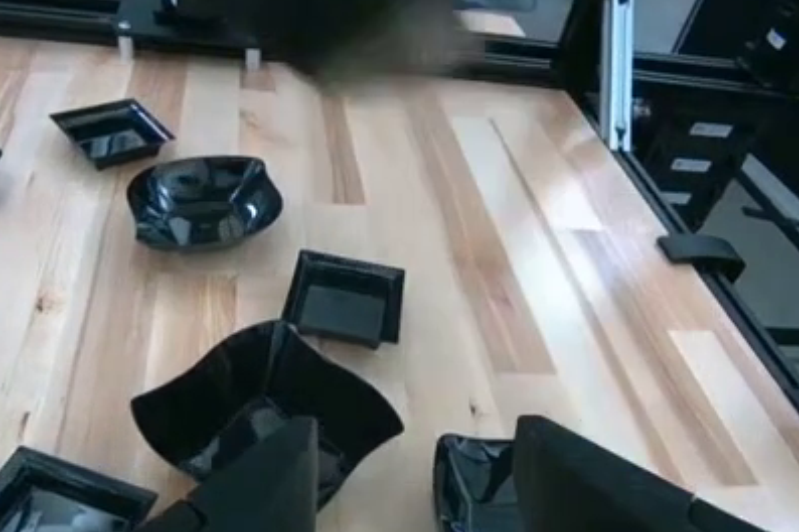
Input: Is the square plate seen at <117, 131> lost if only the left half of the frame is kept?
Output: no
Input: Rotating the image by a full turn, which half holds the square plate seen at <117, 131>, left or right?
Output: left
